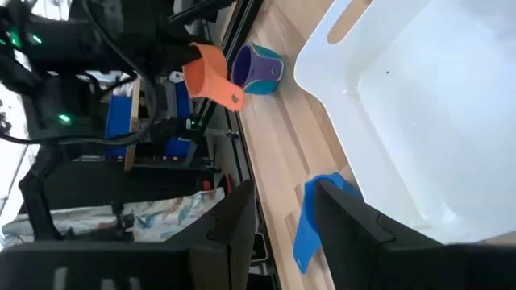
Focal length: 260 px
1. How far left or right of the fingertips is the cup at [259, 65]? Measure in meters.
left by 0.016
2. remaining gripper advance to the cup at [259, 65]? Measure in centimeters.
32.7
